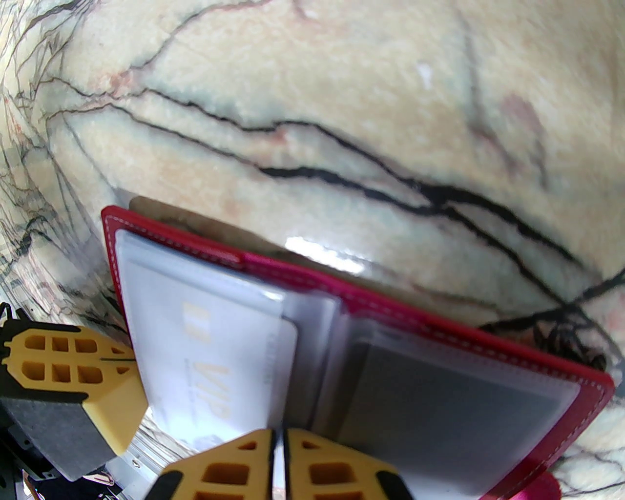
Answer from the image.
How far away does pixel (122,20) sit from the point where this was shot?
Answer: 0.075 metres
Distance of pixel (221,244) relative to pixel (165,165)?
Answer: 0.030 metres
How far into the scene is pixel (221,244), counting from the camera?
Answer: 0.077 metres
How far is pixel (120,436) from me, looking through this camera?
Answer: 0.099 metres
